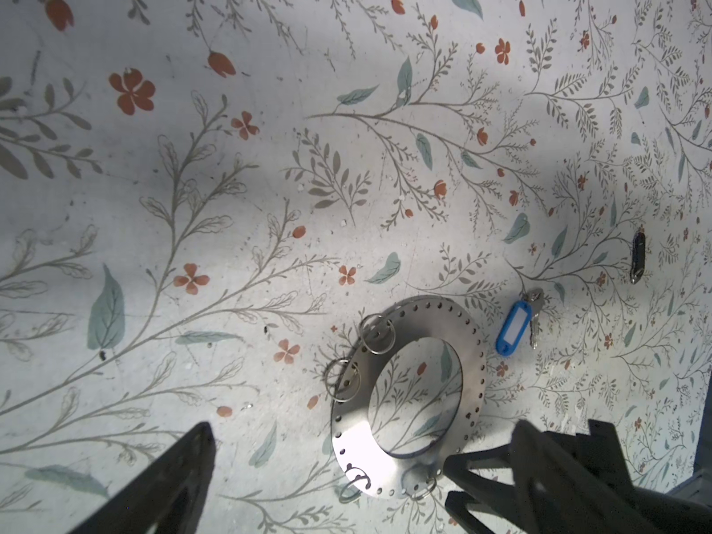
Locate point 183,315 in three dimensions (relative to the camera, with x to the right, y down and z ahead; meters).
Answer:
(-0.085, 0.022, 0.149)

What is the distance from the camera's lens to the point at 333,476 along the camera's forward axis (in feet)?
0.648

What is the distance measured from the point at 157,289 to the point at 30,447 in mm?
78

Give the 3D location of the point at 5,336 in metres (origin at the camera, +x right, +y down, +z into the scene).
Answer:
(-0.140, 0.026, 0.122)

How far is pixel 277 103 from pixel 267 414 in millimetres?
159

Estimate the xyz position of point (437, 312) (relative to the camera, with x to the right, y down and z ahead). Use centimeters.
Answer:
(6.0, 3.1, 21.8)

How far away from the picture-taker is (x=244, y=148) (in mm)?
152

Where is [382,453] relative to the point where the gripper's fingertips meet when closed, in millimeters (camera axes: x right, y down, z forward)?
(18, 72, 117)

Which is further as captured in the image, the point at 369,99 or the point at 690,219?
the point at 690,219

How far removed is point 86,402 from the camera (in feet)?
0.446

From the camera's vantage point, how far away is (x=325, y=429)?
7.52 inches

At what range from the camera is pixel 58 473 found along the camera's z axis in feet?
0.441

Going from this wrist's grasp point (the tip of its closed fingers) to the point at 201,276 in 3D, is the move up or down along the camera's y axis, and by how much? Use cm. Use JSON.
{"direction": "up", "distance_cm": 4.6}

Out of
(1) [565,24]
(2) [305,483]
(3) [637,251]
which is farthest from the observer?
(3) [637,251]

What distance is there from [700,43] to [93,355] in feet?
2.105

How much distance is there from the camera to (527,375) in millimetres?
277

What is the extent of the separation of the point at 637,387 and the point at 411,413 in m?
0.370

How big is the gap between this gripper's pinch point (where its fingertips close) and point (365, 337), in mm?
100

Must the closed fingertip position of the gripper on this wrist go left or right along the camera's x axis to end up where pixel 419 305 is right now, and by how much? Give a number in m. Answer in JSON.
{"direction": "right", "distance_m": 0.043}

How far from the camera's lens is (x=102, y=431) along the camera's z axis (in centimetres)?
14.0

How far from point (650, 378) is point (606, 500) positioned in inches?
19.49

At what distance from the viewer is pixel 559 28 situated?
0.243 metres

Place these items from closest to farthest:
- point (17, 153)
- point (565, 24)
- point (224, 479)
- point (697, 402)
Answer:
point (17, 153)
point (224, 479)
point (565, 24)
point (697, 402)

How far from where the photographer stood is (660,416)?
43.2cm

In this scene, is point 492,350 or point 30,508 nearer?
point 30,508

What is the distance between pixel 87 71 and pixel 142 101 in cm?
1.9

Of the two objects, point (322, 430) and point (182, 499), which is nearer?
point (182, 499)
